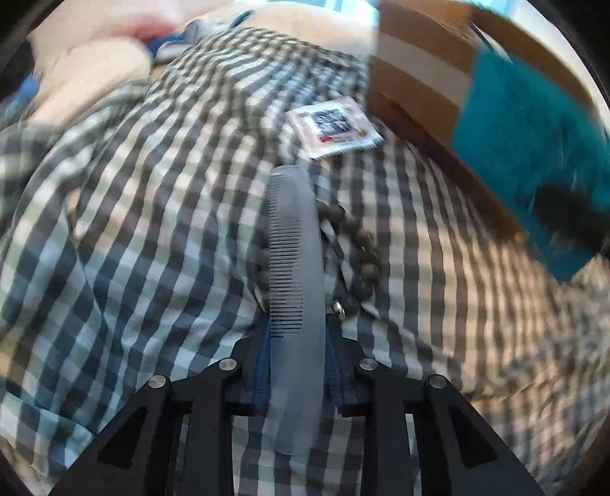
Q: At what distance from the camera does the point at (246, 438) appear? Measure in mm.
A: 91 mm
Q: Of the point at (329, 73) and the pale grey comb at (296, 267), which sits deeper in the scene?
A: The point at (329, 73)
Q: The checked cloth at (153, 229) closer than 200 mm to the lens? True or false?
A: True
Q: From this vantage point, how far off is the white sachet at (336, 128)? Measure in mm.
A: 163 mm
